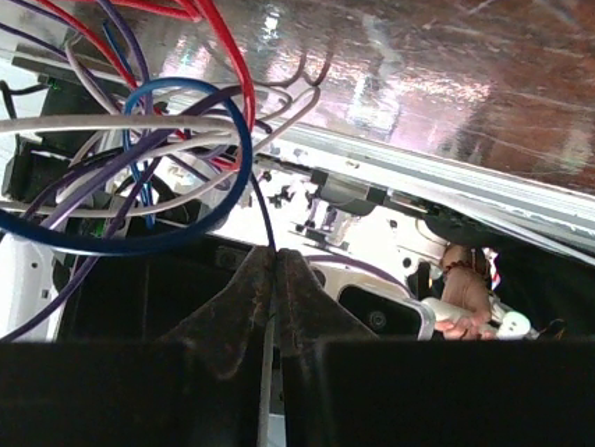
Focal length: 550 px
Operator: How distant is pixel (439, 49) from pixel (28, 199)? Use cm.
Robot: 47.2 centimetres
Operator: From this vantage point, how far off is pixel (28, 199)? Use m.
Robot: 0.484 metres
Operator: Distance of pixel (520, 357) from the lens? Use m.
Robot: 0.034 metres
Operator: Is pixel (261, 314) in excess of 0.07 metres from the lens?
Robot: yes
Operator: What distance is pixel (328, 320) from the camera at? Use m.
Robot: 0.092 metres
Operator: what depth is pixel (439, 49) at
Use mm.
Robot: 96 millimetres
